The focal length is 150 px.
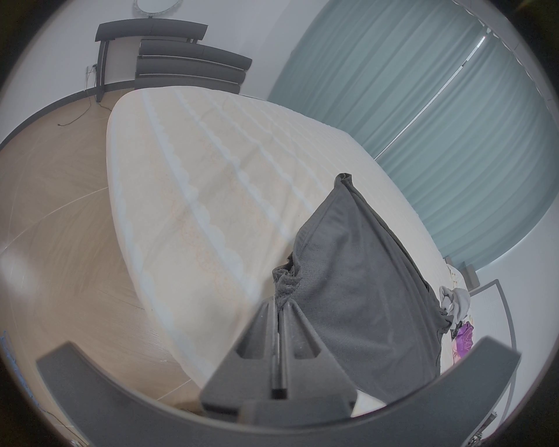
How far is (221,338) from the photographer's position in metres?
0.097

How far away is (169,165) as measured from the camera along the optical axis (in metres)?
0.152

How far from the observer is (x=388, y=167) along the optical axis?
1.221 m

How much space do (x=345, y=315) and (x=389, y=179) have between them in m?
1.194

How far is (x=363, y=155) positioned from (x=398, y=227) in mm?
632

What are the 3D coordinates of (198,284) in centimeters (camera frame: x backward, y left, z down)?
(-11.3, 6.8, 5.1)

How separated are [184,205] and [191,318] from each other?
10.6cm

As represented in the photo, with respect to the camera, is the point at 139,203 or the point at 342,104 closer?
the point at 139,203

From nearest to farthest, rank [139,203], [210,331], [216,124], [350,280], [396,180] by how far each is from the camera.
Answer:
[210,331] → [139,203] → [350,280] → [216,124] → [396,180]

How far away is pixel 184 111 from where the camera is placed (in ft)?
0.724

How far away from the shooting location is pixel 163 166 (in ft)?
0.484

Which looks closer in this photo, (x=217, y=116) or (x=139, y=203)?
(x=139, y=203)

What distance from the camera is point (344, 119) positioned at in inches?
52.12

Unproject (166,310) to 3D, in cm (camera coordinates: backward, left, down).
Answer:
(-9.3, 8.9, 6.9)

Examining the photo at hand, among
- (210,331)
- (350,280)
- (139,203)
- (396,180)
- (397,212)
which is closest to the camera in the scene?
(210,331)

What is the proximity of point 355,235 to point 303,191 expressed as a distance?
0.387ft

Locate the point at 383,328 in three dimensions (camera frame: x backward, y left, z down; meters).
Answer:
(-0.166, -0.153, 0.153)

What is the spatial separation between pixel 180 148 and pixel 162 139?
0.117 feet

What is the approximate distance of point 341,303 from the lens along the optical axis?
0.517 feet

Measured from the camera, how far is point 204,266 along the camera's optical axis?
0.402 feet

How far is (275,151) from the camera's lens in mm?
284

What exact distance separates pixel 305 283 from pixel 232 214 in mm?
107

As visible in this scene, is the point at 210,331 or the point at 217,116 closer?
the point at 210,331
